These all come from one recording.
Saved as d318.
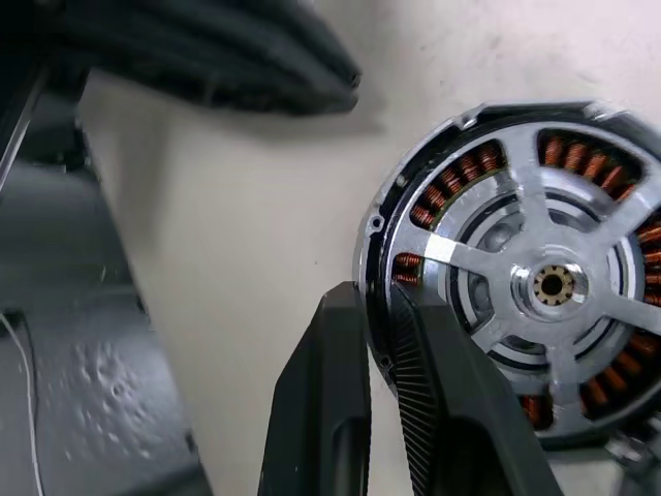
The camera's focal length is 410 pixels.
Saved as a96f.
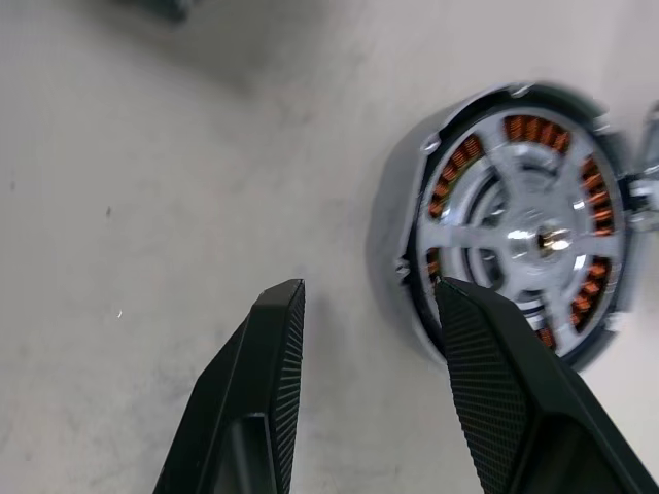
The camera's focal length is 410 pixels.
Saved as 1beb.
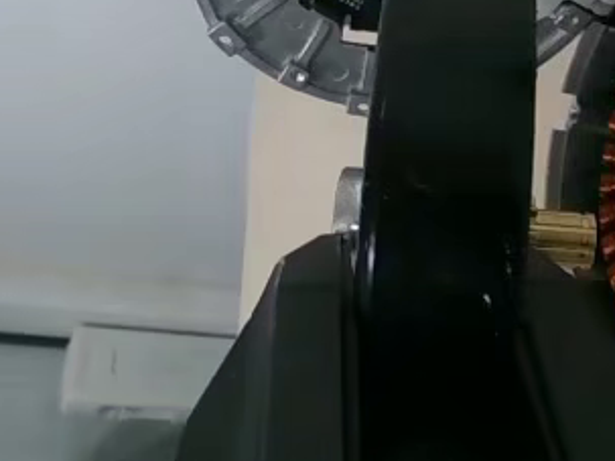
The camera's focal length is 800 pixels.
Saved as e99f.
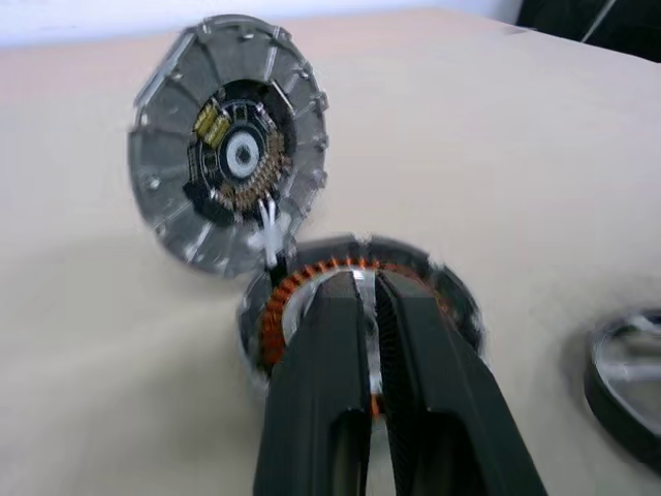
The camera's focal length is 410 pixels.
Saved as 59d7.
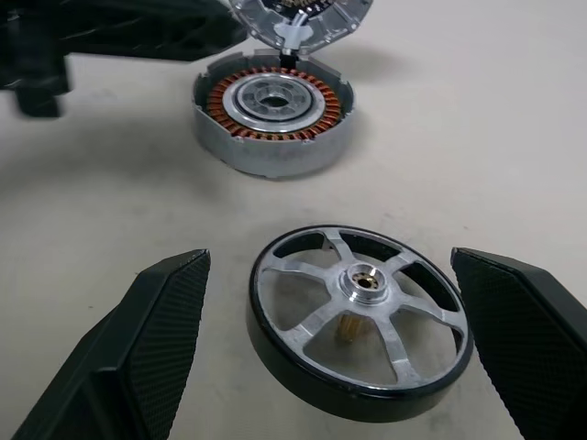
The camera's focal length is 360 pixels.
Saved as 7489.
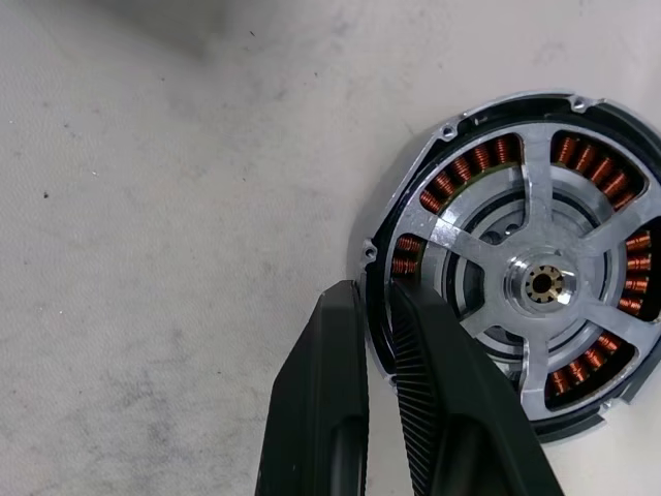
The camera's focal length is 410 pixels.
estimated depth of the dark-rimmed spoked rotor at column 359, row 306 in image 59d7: 13.3 centimetres.
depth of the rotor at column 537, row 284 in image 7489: 9.8 centimetres.
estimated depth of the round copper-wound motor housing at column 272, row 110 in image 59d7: 21.1 centimetres.
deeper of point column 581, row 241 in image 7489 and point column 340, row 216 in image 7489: Point column 340, row 216 in image 7489.
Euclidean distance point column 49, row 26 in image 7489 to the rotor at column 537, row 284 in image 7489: 13.1 centimetres.
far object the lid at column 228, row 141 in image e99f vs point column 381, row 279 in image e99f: The lid at column 228, row 141 in image e99f.
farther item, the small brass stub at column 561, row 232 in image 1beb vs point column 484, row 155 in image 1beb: The small brass stub at column 561, row 232 in image 1beb.
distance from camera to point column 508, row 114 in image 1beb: 7.2 centimetres.
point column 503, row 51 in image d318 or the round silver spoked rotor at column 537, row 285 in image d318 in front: The round silver spoked rotor at column 537, row 285 in image d318.
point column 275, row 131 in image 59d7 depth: 20.0 centimetres.
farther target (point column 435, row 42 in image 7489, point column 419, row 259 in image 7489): Point column 435, row 42 in image 7489.
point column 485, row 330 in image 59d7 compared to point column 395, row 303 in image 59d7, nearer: Point column 485, row 330 in image 59d7.
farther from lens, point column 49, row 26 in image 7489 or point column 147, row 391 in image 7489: Point column 147, row 391 in image 7489.
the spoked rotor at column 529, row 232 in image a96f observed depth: 14.1 centimetres.
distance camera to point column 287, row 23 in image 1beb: 16.2 centimetres.
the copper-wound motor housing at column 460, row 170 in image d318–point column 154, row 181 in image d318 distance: 9.9 centimetres.
